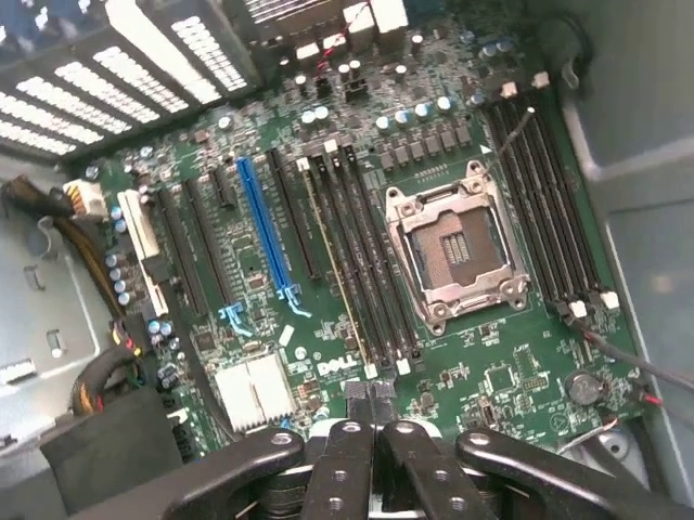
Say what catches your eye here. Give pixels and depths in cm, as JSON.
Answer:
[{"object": "empty processor socket", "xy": [455, 249], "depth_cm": 28.2}]

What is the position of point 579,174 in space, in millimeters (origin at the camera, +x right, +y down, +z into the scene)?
(154, -60, 279)

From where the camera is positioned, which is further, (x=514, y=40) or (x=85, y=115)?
(x=514, y=40)

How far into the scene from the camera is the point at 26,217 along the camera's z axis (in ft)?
0.823

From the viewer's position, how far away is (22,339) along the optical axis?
8.72 inches

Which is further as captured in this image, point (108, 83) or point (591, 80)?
point (591, 80)

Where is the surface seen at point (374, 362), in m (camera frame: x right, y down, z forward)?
(0.019, 0.064, 0.282)

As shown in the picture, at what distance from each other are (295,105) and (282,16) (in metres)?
0.054

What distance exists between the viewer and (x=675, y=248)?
218mm

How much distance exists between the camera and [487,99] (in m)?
0.275

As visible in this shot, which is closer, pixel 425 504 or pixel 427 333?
pixel 425 504

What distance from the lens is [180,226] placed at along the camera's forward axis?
291mm

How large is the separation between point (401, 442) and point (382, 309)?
0.592 ft

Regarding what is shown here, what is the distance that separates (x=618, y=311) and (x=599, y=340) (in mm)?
50

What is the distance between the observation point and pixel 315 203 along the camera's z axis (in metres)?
0.282

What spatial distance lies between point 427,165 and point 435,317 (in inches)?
3.99

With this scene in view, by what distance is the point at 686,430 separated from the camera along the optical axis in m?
0.260

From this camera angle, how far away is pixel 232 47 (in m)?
0.231
